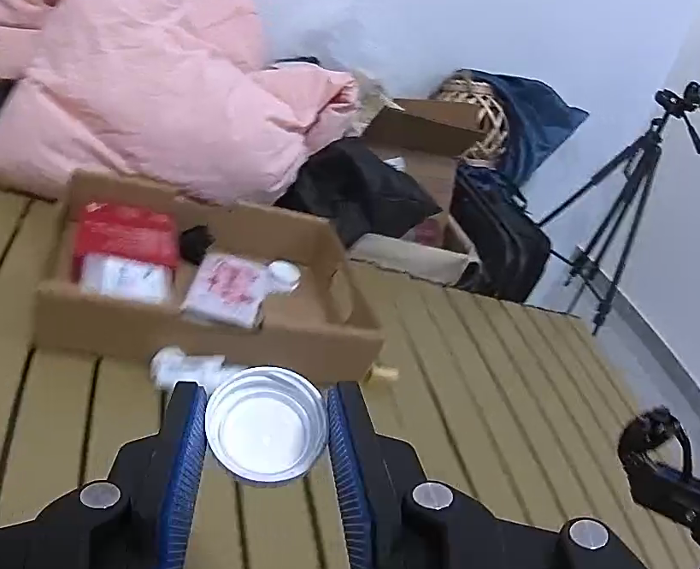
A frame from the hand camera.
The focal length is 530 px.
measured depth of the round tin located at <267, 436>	11.5 cm
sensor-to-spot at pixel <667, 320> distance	229.5 cm
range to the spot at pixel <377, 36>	103.5 cm
